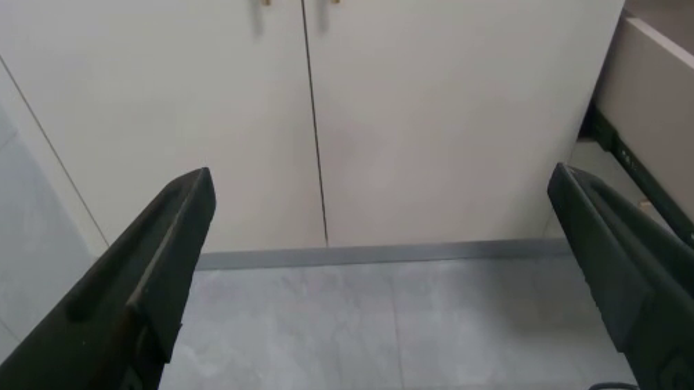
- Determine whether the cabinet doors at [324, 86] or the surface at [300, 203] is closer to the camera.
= cabinet doors at [324, 86]
